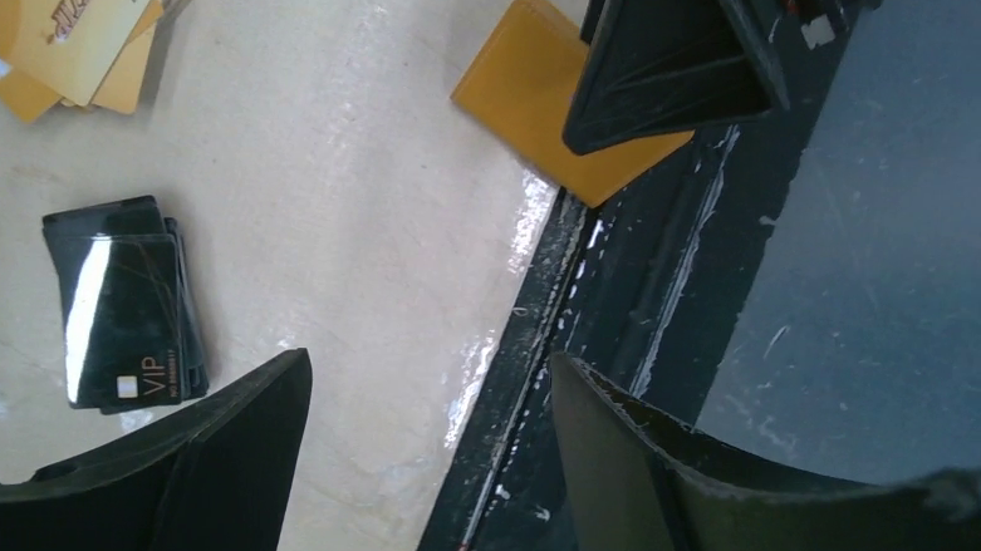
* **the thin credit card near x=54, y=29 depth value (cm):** 24.9
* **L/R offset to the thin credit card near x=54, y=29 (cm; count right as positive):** -17.9
